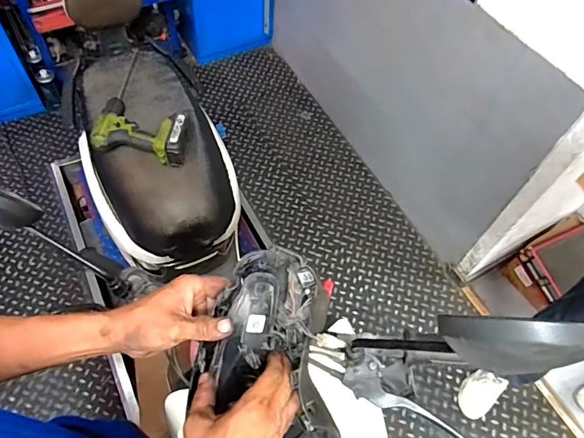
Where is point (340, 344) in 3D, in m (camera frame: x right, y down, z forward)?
(0.052, 0.137, 0.495)

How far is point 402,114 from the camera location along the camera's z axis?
231.6 centimetres

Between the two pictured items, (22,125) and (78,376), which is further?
(22,125)

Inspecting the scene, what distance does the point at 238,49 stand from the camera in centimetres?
238.2

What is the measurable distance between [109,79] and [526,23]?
1.04 metres

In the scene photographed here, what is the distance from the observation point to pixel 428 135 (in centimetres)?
225.8

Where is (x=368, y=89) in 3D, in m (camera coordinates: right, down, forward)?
(0.394, -0.671, 2.371)

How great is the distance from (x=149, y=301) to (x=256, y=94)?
1.94m

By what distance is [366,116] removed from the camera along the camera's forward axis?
241.9 centimetres

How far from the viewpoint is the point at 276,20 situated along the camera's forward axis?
2308 millimetres

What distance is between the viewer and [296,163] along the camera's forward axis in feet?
6.88

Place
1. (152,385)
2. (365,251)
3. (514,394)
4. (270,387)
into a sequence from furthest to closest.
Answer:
(365,251) → (514,394) → (152,385) → (270,387)

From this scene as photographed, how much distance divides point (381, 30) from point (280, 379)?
2.05m

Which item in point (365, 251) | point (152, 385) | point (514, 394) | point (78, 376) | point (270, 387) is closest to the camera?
point (270, 387)

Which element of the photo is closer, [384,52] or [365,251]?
[365,251]

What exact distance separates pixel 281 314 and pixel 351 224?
1408mm

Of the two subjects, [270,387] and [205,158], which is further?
[205,158]

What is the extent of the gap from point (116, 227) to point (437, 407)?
1.22 m

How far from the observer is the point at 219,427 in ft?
1.45

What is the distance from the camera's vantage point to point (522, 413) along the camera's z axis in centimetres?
155.7

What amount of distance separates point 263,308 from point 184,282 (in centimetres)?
9.4

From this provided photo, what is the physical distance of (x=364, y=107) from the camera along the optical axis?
94.88 inches

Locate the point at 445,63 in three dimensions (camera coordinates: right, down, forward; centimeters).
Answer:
(69.1, -70.7, 210.1)
